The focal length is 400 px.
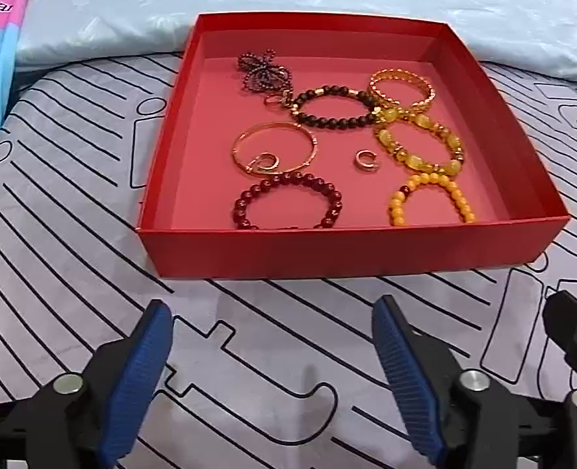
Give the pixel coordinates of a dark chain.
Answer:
(263, 69)

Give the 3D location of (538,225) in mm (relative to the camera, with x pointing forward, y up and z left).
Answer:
(193, 2, -140)

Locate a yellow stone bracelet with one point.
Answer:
(422, 147)

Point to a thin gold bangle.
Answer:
(276, 147)

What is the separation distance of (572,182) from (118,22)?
446 millimetres

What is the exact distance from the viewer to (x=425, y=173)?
267mm

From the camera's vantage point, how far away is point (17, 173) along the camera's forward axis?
263 millimetres

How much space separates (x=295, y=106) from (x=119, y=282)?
18.9 cm

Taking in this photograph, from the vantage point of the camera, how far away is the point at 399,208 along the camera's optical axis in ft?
0.815

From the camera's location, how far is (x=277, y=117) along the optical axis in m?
0.305

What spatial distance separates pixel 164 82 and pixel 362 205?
0.215 metres

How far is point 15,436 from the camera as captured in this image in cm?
5.9

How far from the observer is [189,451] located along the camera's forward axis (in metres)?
0.170

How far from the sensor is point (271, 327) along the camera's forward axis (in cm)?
21.0

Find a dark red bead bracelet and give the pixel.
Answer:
(289, 202)

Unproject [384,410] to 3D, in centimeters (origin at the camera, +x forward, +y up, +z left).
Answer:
(18.6, -9.0, -4.9)

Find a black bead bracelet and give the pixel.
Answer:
(334, 108)

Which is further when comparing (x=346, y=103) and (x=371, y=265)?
(x=346, y=103)

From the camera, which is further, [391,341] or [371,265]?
[371,265]

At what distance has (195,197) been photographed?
10.06 inches

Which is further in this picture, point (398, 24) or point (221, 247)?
point (398, 24)

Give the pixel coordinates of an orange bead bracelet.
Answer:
(432,199)

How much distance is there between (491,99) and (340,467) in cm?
27.3
